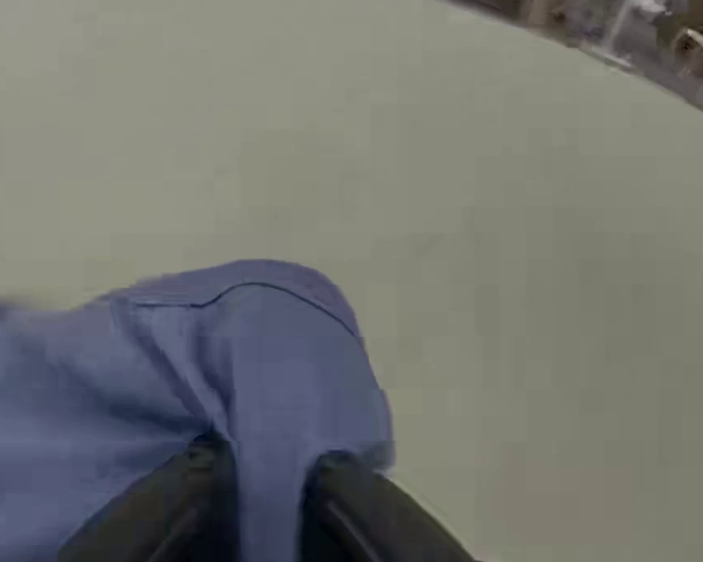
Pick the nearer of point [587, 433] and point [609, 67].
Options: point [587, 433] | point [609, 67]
point [587, 433]
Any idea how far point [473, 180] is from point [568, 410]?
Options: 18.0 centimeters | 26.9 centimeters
26.9 centimeters
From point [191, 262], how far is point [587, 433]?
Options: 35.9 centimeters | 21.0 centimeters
35.9 centimeters
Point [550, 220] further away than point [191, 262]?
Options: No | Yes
Yes
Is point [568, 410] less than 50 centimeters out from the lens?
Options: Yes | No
Yes
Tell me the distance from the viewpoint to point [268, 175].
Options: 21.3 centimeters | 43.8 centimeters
43.8 centimeters
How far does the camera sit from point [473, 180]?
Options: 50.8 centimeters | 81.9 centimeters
50.8 centimeters
